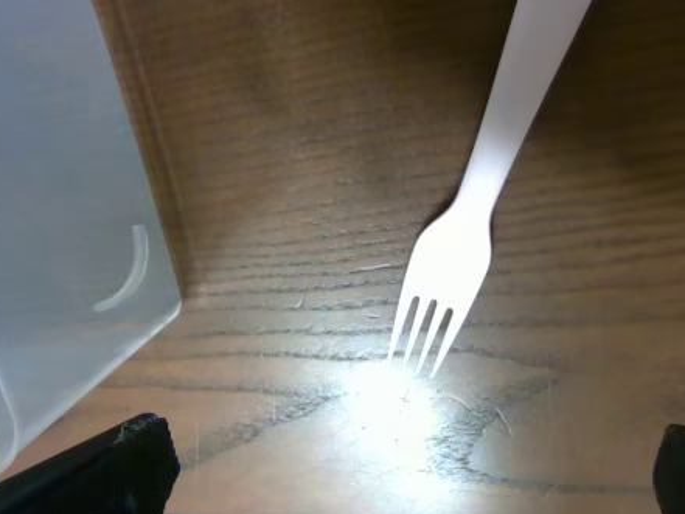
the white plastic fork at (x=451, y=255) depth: 0.168m
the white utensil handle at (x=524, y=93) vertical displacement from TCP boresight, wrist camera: up by 0.059m
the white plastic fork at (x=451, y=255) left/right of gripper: right
